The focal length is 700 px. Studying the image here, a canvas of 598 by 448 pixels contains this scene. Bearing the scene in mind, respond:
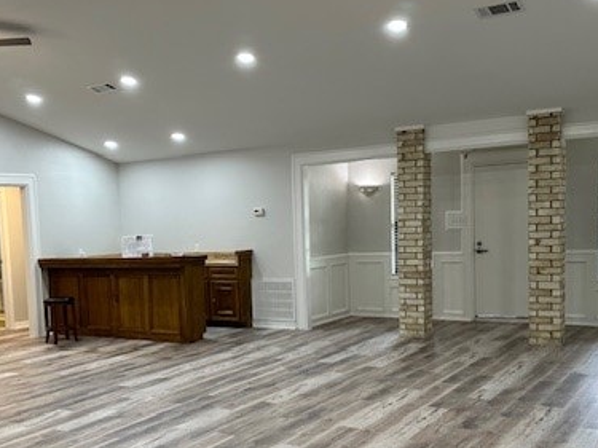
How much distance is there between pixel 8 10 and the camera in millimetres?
5236

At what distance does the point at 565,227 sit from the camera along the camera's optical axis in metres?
8.24

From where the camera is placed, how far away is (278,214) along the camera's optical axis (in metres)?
9.13

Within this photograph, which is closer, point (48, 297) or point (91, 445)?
point (91, 445)

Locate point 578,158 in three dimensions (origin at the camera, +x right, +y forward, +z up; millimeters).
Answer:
(3306, 8708, 758)

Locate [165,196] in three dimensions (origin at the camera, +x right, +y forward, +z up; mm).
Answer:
(-1908, 9885, 382)

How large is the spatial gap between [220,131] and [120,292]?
233 centimetres

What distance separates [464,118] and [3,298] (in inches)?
268

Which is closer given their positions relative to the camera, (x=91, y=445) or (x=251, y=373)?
(x=91, y=445)

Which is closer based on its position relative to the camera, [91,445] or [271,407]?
[91,445]

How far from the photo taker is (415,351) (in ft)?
23.6

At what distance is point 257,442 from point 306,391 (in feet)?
4.45

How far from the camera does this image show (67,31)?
5.81 metres

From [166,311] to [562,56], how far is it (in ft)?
15.9

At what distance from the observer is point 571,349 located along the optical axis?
7.10 m

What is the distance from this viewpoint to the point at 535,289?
295 inches

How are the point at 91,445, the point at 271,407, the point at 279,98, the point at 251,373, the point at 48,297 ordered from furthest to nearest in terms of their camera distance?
the point at 48,297 > the point at 279,98 > the point at 251,373 > the point at 271,407 > the point at 91,445

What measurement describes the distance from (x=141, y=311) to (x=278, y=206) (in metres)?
2.25

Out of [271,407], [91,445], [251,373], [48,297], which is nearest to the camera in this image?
[91,445]

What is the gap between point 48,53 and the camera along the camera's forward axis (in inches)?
251

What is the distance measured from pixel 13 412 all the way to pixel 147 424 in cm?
119

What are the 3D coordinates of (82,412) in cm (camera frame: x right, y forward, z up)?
(-160, 498, -139)

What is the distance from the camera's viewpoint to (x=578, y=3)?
5.25 meters
